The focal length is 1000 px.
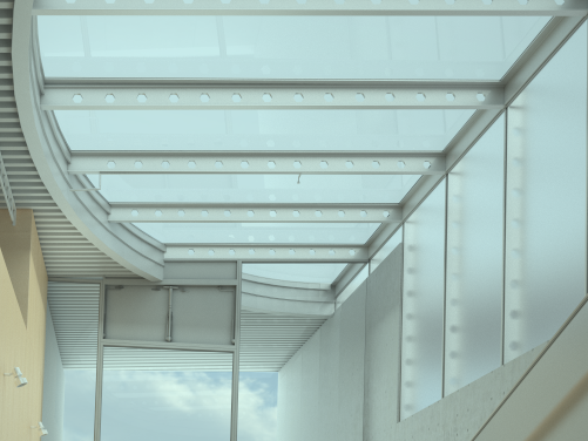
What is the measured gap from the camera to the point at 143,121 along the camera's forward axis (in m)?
11.0

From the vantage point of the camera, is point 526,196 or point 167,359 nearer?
point 526,196

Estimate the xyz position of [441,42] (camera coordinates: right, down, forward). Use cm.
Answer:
(128, -148, 997)

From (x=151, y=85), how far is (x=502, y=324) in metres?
4.06

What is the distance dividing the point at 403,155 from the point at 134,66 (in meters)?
3.72

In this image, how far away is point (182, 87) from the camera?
10.3 metres

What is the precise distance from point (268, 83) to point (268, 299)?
17.2 ft

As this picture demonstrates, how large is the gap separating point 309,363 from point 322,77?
5544 mm

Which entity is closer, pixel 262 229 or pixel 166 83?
pixel 166 83

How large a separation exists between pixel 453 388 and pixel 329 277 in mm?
4484

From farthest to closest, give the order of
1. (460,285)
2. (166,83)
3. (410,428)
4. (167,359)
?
1. (167,359)
2. (410,428)
3. (460,285)
4. (166,83)

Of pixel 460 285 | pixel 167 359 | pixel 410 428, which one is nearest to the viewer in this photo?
pixel 460 285

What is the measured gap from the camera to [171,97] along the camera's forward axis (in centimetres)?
1056

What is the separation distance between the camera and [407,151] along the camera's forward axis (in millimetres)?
12290

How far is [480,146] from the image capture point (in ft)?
37.3

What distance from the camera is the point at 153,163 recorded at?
38.7 feet

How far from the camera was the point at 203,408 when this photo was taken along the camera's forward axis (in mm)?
14348

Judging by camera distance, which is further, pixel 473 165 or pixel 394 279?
pixel 394 279

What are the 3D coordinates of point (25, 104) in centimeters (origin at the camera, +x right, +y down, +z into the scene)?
(-234, -98, 915)

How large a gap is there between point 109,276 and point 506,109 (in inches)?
251

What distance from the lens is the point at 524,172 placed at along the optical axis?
10.1 metres

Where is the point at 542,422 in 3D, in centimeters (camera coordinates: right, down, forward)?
(124, 99, 506)

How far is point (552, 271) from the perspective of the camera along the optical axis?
9.12 meters
